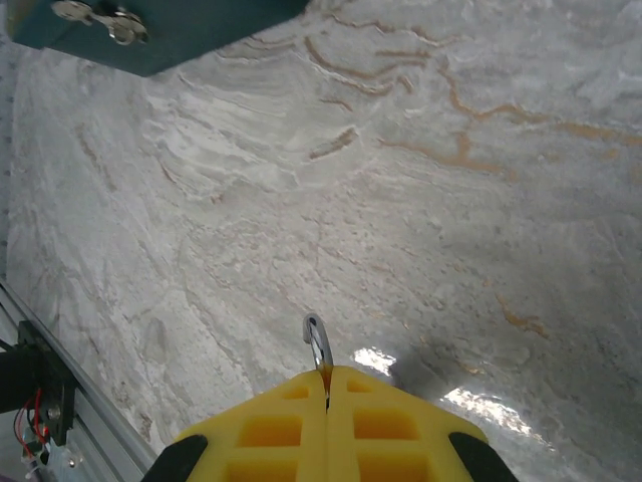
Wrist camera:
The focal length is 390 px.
Query: I'd like the distance from the camera to the spot at pixel <146, 117>.
Result: 26.7 centimetres
Query: what is the distance from camera to the spot at pixel <218, 272> minus the distance to the spot at pixel <381, 119>
Result: 6.9 centimetres
Query: i need the depth for the spot at pixel <208, 359>
Result: 21.1 centimetres
Query: Where along the depth axis is the spot at pixel <196, 170>, counting from the camera?
Result: 22.2 centimetres
Query: Is the spot at pixel <330, 430> set back farther from the camera than the spot at pixel <533, 296>? Return a boolean.
Result: false
Query: Based on this photo, what's the distance between the spot at pixel <218, 272> and the spot at pixel <381, 119>?
Result: 11.8 centimetres
